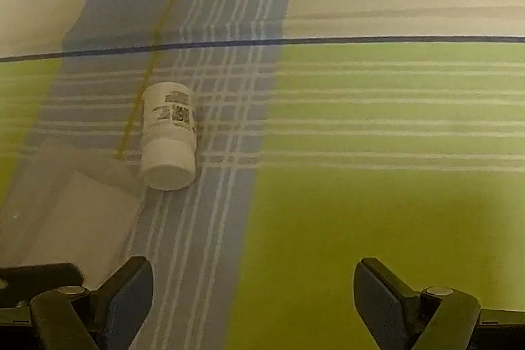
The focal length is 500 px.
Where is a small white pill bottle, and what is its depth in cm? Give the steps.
Location: (166, 102)
Edges: (167, 190), (170, 82)
Size in pixels = sqrt((170 - 167)**2 + (190 - 82)**2) = 108 px
True size ~ 5.3 cm
Distance = focal length * true size / size in pixels = 500 * 5.3 / 108 = 24.5 cm
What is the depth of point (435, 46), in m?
0.247
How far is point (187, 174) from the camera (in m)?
0.231
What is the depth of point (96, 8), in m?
0.329
